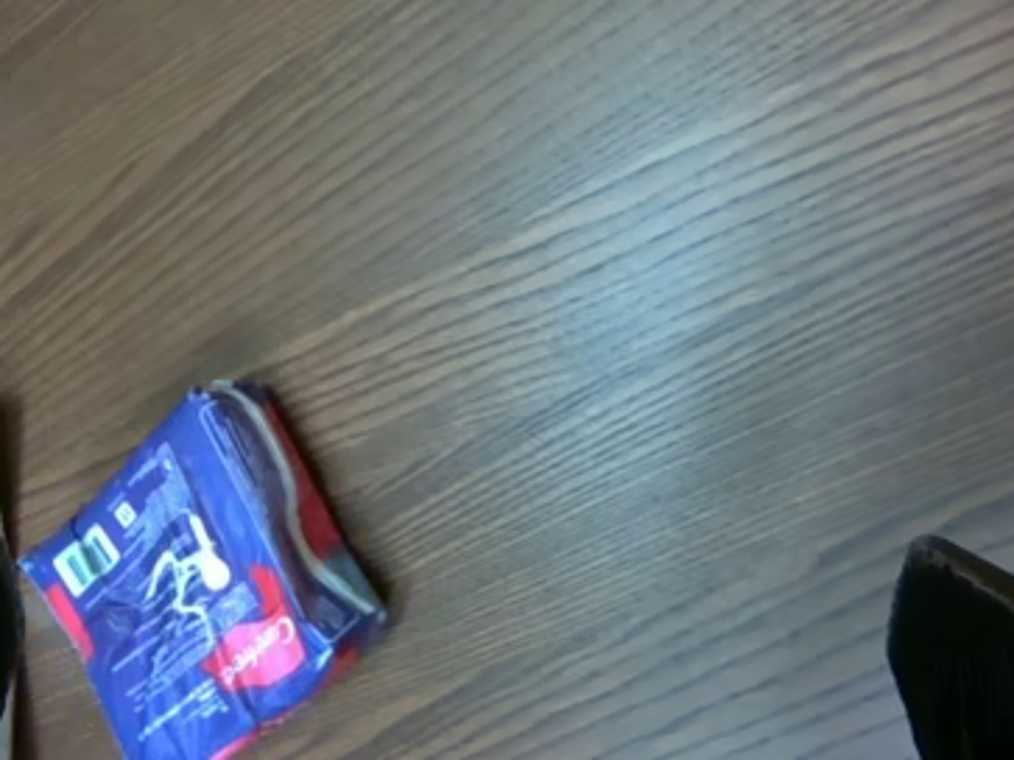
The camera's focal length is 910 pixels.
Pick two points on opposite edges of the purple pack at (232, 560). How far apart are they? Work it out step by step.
Physical size ≈ 12.5 cm
Edge pixels: (75, 646), (325, 510)
Size in the image = √((325 - 75)² + (646 - 510)²) = 285 px
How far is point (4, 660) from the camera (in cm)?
9.4
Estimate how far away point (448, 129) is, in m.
0.400
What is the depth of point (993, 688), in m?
0.078
